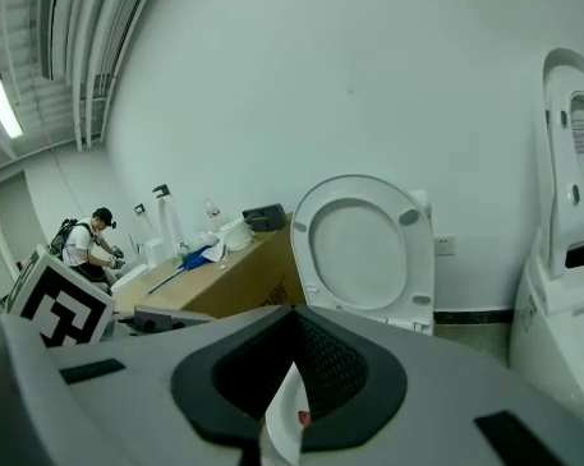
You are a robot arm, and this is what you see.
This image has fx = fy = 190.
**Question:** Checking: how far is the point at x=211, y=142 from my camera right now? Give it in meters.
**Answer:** 0.961m.

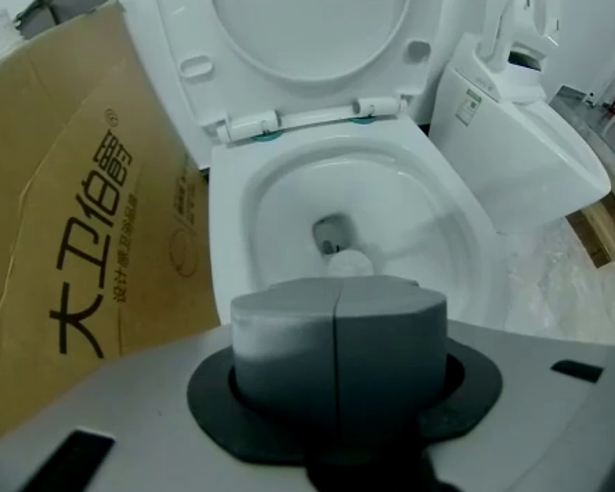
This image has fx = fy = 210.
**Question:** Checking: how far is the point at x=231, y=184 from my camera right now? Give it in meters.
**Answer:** 0.273m.

